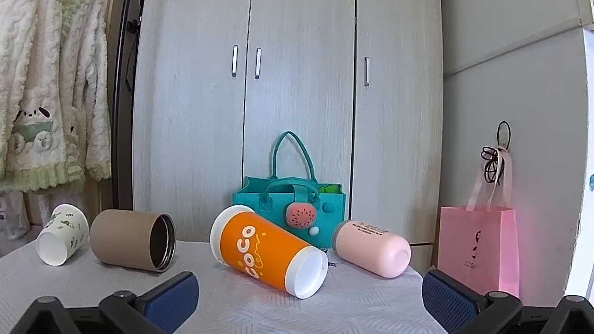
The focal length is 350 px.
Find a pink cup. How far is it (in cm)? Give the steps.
Pixel: (373, 248)
Edges: (363, 268), (379, 228)
Size in pixels = sqrt((379 - 363)**2 + (268 - 228)**2) = 43 px
Physical size ~ 5.9 cm
Distance = focal length * physical size / size in pixels = 350 * 5.9 / 43 = 48.0 cm
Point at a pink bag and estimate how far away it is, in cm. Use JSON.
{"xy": [482, 244], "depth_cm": 84.0}
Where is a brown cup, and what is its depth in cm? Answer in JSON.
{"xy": [132, 240], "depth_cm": 38.3}
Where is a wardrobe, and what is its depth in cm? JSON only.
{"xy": [295, 79], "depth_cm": 104.6}
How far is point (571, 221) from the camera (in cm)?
60.1
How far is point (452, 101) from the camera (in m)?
1.161
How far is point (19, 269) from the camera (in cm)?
34.0
